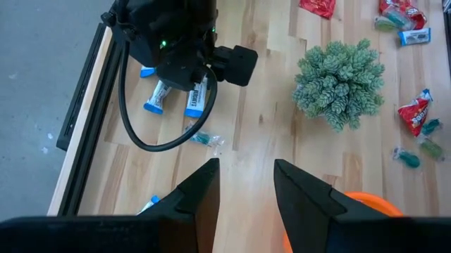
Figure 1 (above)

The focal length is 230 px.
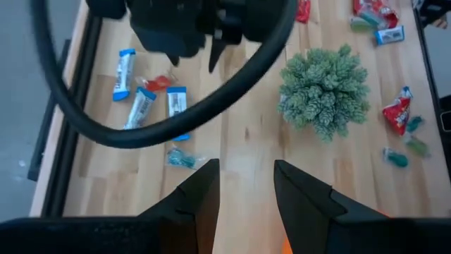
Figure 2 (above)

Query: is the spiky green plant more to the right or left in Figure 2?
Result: right
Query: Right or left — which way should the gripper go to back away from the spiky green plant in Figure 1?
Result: left
